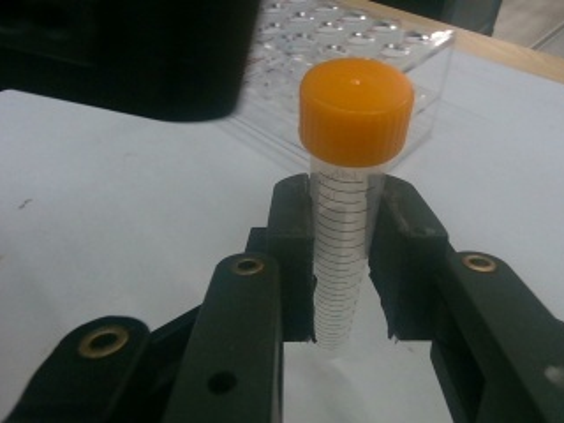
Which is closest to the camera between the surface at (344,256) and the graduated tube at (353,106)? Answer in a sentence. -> The graduated tube at (353,106) is closer.
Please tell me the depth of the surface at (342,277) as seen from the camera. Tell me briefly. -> 9.6 cm or so.
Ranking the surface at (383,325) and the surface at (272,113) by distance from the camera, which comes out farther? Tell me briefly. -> Farther: the surface at (272,113)
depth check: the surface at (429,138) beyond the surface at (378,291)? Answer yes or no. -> yes
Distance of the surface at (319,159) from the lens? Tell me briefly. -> Around 7.2 cm.
